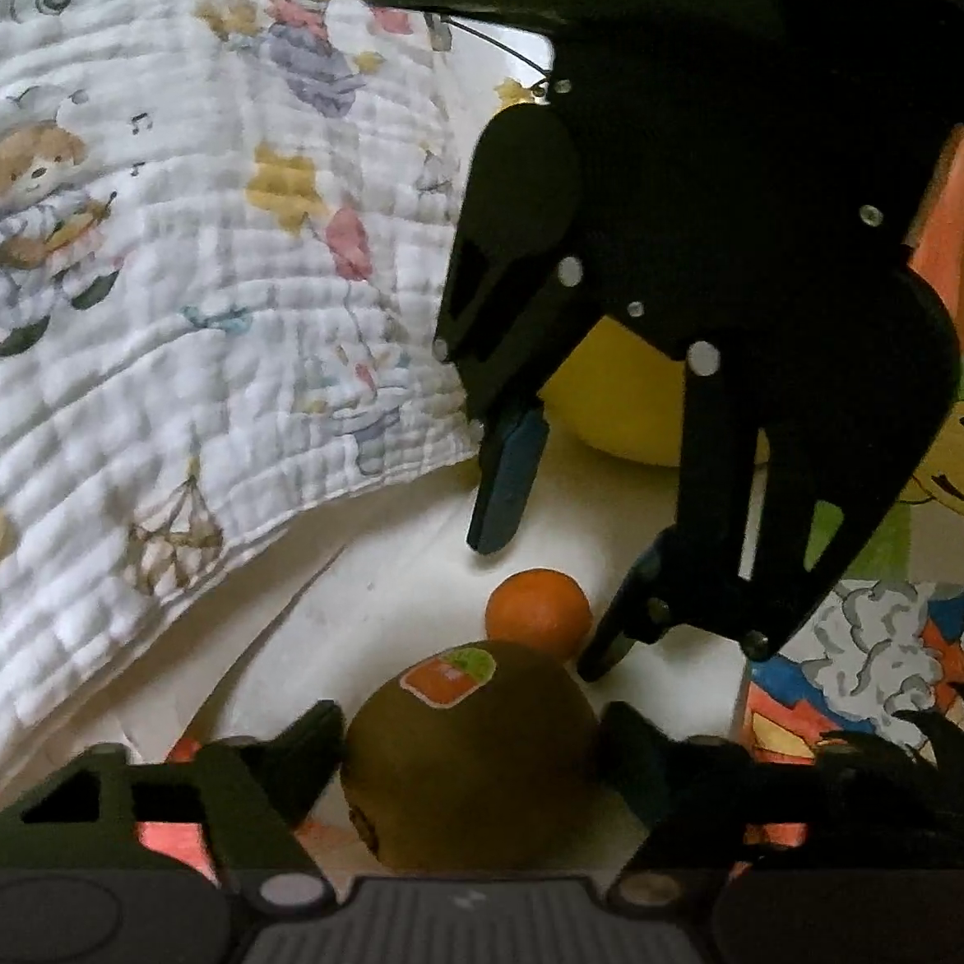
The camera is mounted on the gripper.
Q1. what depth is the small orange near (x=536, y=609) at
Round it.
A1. 19 centimetres

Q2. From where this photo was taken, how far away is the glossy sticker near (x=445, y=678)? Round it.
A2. 14 centimetres

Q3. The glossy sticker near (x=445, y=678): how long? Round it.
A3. 2 centimetres

